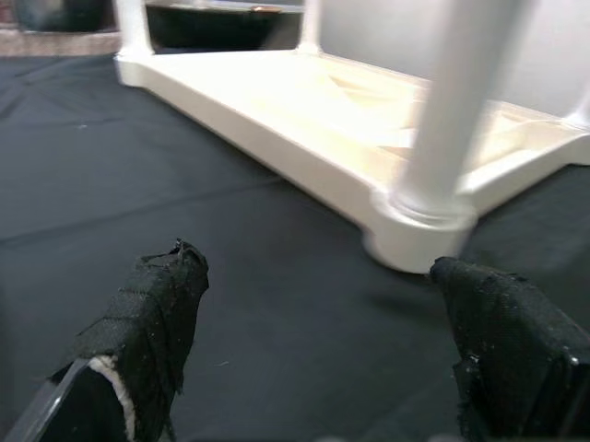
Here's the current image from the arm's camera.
### I'd like the distance from the camera to the surface at (378, 285). [millimeters] A rough figure will do. Digits only.
193

### Tell me how far it is between the surface at (386, 366) and the surface at (498, 299). [millimeters] A rough figure will do. Digits only.
87

### From where this photo was taken, how far away is the surface at (196, 301)? [millimeters] A rough figure will do. Digits only.
92

### From where the camera is, is the surface at (342, 386) the more distant one compared to the surface at (310, 176)? Return a boolean.
False

### Depth check: which is nearer the camera, the surface at (386, 366) or the surface at (53, 271)?
surface at (386, 366)

